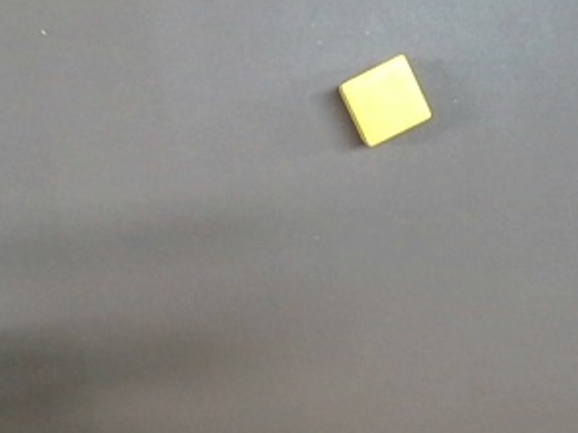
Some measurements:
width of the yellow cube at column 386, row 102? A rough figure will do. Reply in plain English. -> To fit around the yellow cube at column 386, row 102, the fingers should spread 5cm.
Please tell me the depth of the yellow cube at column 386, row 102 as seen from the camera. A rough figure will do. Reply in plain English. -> Seen from the camera, the yellow cube at column 386, row 102 lies at a depth of 55cm.
